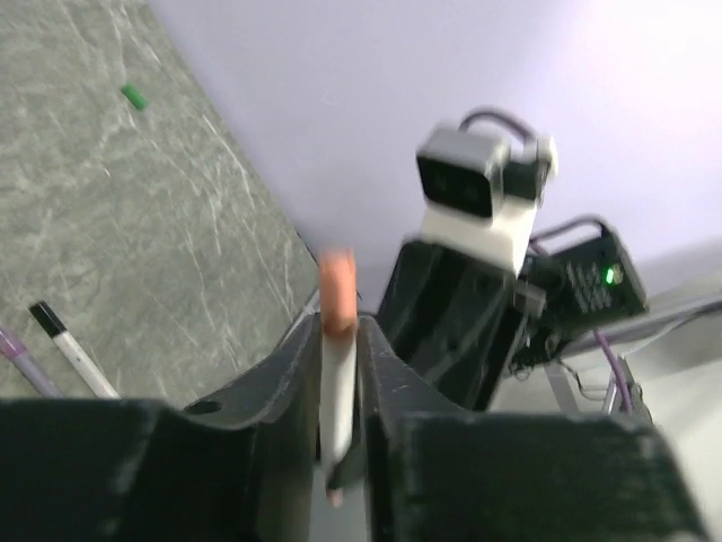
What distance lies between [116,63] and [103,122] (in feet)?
0.340

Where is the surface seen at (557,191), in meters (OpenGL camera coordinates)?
(0.306, 0.127, -0.678)

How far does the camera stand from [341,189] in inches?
29.40

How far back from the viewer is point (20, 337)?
13.20 inches

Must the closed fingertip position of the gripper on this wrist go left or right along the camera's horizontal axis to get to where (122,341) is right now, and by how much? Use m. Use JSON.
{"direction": "left", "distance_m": 0.212}

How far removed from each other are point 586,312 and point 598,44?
1.606ft

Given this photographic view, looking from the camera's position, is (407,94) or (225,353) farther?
(407,94)

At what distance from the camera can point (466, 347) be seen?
203 millimetres

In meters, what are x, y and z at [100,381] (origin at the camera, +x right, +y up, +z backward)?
(-0.215, -0.089, -0.364)

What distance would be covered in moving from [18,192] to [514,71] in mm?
601

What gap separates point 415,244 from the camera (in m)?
0.231

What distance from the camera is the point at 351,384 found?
0.539 feet

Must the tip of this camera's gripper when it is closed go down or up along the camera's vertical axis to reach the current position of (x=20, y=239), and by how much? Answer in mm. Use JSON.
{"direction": "up", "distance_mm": 46}

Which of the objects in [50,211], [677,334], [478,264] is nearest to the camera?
[478,264]

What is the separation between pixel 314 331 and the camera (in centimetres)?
12.5

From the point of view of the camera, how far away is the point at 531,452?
1.24 inches

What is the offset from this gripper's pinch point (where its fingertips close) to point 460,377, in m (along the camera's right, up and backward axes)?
(0.056, -0.033, -0.068)

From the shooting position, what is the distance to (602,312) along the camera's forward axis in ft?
0.842

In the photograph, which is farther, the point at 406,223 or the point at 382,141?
the point at 406,223

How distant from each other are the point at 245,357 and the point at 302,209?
1.074 feet

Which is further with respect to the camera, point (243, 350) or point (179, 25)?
point (179, 25)

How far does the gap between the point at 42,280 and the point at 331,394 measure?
0.326 m

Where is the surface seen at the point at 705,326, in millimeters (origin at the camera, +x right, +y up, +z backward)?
(630, -96, -794)

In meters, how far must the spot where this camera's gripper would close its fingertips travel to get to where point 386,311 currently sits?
0.077

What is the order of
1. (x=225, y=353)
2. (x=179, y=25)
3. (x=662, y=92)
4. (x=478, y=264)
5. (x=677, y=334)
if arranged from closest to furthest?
(x=478, y=264) → (x=225, y=353) → (x=662, y=92) → (x=179, y=25) → (x=677, y=334)

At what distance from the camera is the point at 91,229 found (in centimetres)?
41.9

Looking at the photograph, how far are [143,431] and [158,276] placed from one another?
1.555ft
